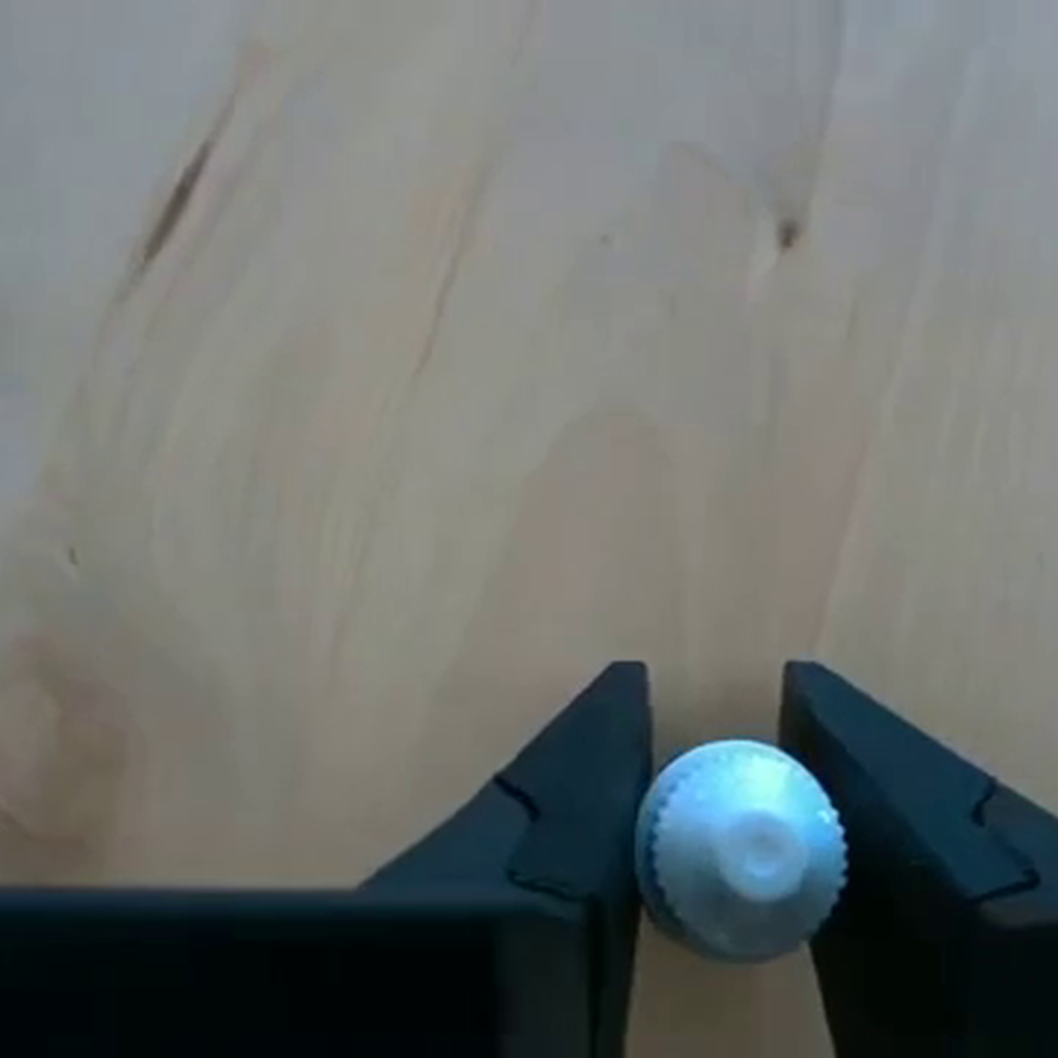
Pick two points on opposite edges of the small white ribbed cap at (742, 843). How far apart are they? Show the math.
Physical size ≈ 1.8 cm
Endpoints: (742, 742), (742, 962)
Size in pixels = 962 - 742 = 220 px
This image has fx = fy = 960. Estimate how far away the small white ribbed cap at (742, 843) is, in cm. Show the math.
Distance = focal length · physical size / size in pixels = 960 · 1.8 / 220 = 7.9 cm
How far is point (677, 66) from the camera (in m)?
0.143
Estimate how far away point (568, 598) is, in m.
0.118
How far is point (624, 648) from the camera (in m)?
0.116
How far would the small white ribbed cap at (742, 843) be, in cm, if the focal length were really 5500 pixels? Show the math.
Distance = focal length · physical size / size in pixels = 5500 · 1.8 / 220 = 45.0 cm
